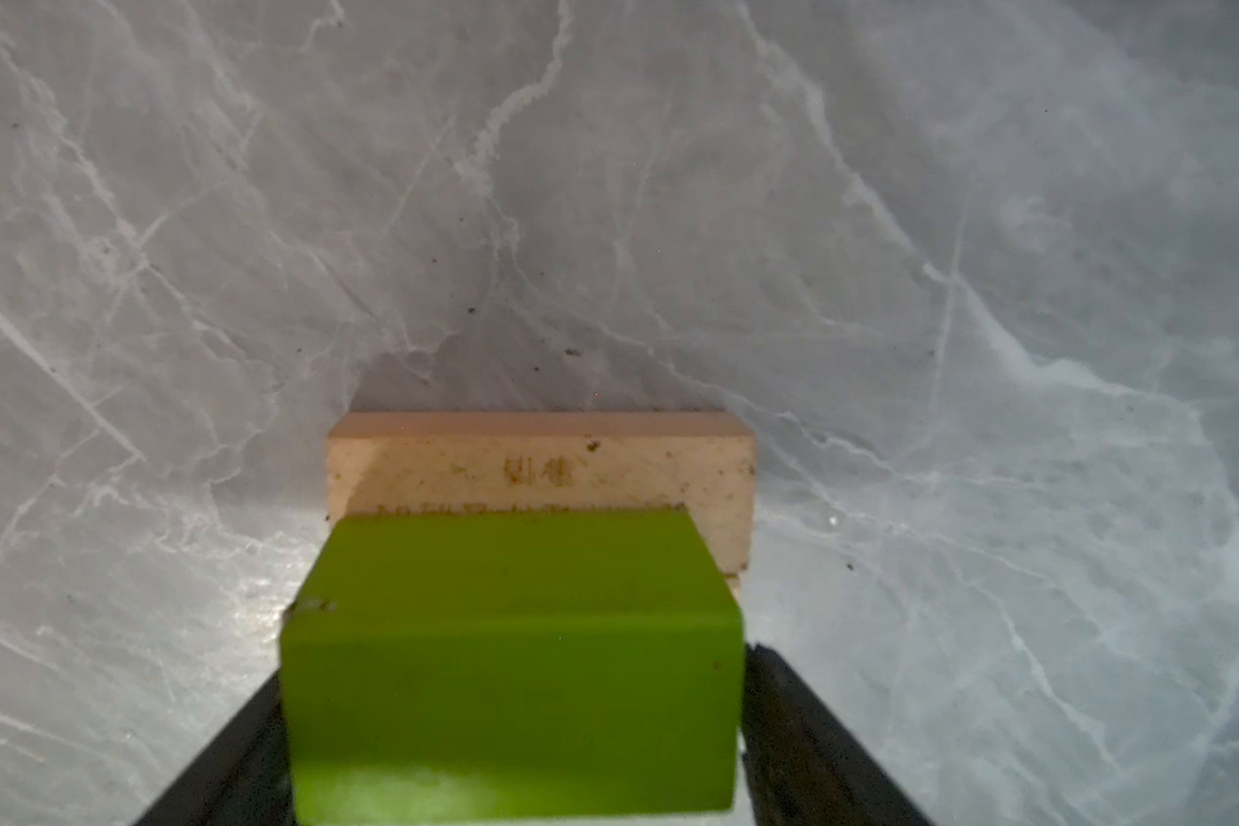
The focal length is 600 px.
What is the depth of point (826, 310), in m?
0.11
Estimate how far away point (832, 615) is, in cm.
12.7
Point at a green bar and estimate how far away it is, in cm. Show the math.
Position in the image: (513, 656)
Opposite edges: (280, 673), (743, 660)
Apparent span = √((743 - 280)² + (673 - 660)²) = 463 px
True span ≈ 6.0 cm
Depth = focal length × true span / apparent span = 600 × 6.0 / 463 = 7.8 cm
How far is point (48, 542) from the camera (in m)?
0.12
